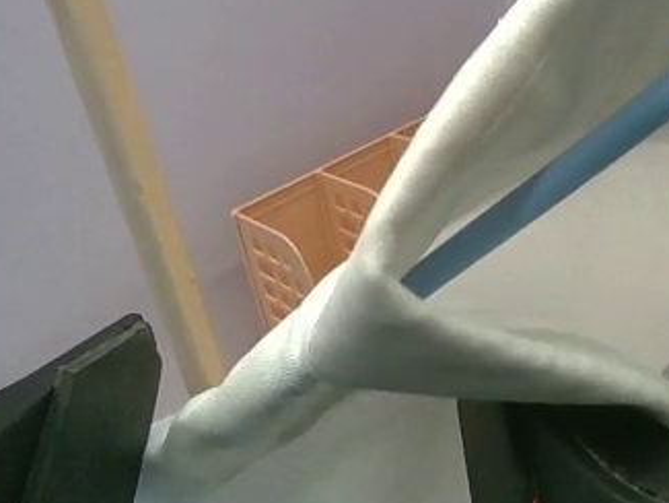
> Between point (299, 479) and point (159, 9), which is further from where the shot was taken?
Point (159, 9).
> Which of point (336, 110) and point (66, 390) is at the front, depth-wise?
Point (66, 390).
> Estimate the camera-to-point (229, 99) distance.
About 63.2 cm.
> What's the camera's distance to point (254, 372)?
About 10.8 cm.
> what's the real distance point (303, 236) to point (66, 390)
About 55.1 cm.
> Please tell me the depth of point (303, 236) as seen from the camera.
About 65.3 cm.
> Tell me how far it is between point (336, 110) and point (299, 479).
About 59.1 cm.
